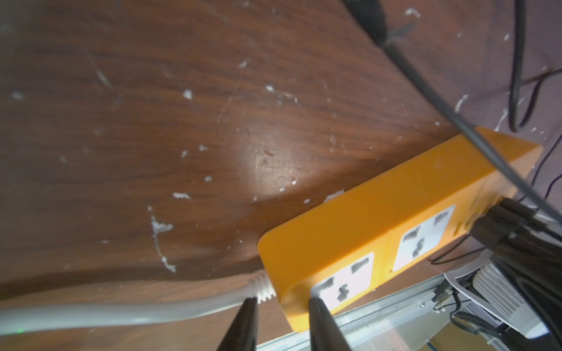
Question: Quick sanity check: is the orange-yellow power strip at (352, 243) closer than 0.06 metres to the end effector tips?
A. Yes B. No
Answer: A. Yes

